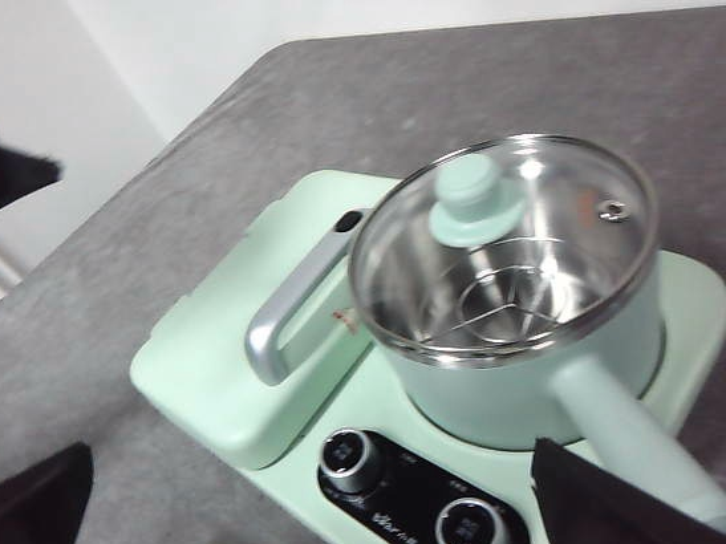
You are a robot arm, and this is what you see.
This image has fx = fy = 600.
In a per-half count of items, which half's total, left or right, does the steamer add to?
right
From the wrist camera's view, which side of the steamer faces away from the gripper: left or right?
right
